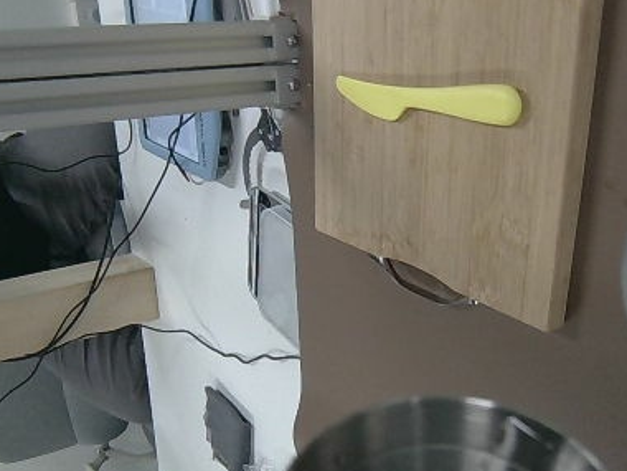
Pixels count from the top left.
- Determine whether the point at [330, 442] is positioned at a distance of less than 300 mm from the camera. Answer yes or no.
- Yes.
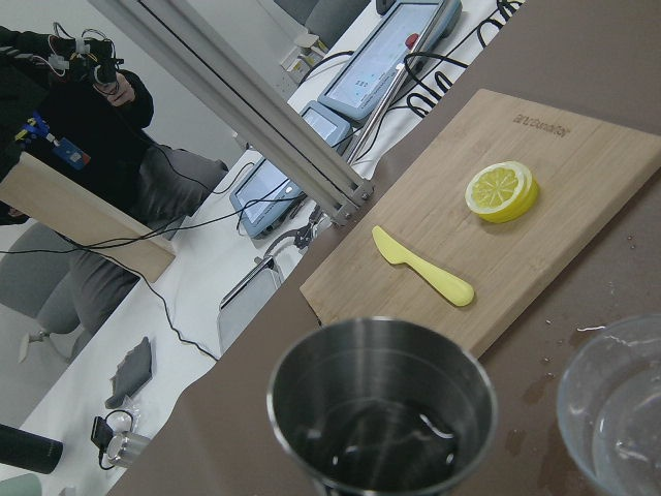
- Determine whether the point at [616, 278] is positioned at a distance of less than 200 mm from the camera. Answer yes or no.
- No.
